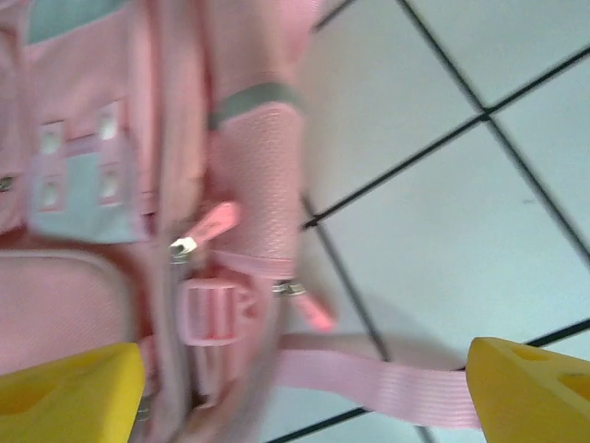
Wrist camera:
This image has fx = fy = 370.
* **lens-to-pink strap located at (387, 378) distance:** 17.6 cm
* **distance camera to the buckle located at (212, 314):** 18.2 cm
* **the spot at pixel (374, 203) range from camera:** 19.2 cm
* **farther one between the spot at pixel (336, 308) and the spot at pixel (33, 400):** the spot at pixel (336, 308)
* **camera range to the spot at pixel (31, 72):** 24.6 cm
* **true distance the pink strap located at (387, 378) to the spot at pixel (374, 203):** 8.8 cm
* **the spot at pixel (176, 172) to the buckle located at (212, 314) dist:** 7.4 cm
* **the spot at pixel (359, 41) ↔ the spot at pixel (187, 168) distance:** 11.8 cm
